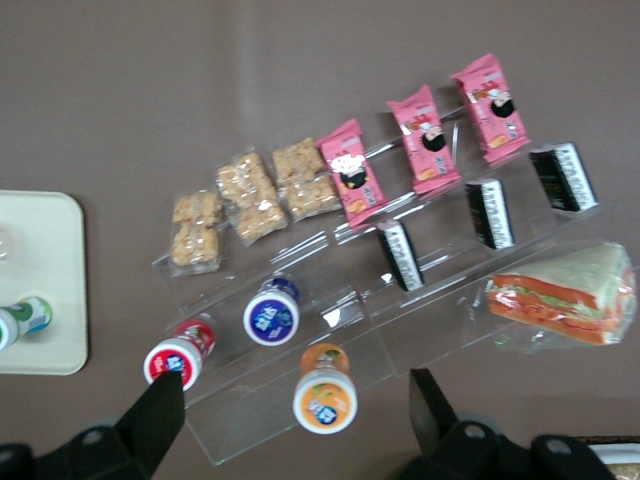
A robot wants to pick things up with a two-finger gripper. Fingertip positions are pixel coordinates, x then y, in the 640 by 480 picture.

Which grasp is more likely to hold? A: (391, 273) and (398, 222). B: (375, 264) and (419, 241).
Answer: B

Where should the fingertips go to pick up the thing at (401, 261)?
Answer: [[376, 261], [418, 244]]

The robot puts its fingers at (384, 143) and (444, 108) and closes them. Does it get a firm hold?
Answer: Yes

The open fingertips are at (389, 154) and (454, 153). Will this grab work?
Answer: Yes

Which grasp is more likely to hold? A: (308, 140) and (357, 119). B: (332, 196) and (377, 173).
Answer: B

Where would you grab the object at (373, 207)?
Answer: [[327, 186], [375, 166]]

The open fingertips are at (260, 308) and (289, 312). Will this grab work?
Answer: No

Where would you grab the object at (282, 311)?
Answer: [[241, 297], [307, 322]]

